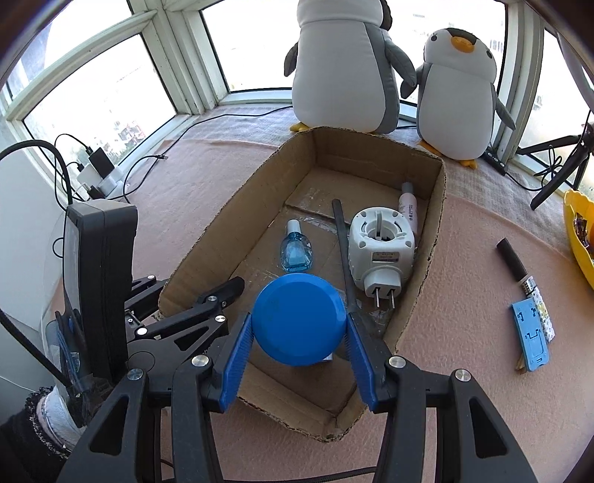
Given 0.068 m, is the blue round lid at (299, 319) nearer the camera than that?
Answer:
No
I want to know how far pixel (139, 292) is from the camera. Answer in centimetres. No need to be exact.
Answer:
~17 cm
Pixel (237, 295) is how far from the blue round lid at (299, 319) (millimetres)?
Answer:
~107 mm
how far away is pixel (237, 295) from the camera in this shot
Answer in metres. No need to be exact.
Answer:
~0.20 m
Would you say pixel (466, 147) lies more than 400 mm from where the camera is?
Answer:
No
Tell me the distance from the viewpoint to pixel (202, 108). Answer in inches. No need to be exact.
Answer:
~20 in
